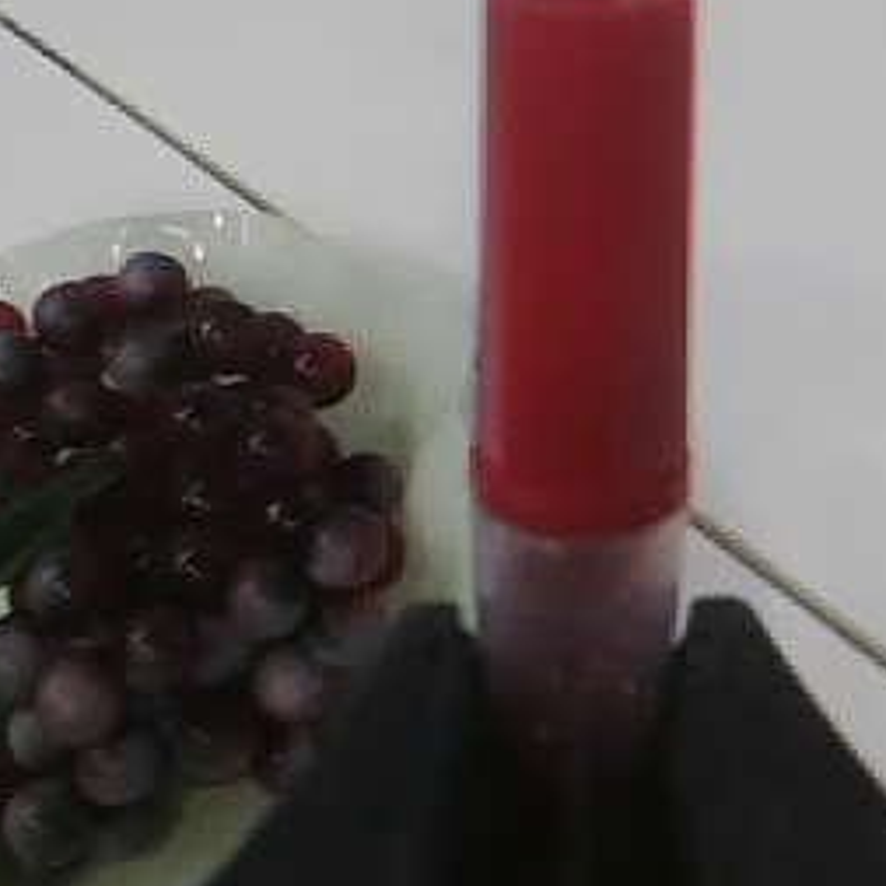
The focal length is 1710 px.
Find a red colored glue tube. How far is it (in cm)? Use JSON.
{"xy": [586, 155], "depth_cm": 9.0}
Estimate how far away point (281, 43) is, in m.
0.601
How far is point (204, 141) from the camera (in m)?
0.575
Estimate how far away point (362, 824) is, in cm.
8.7
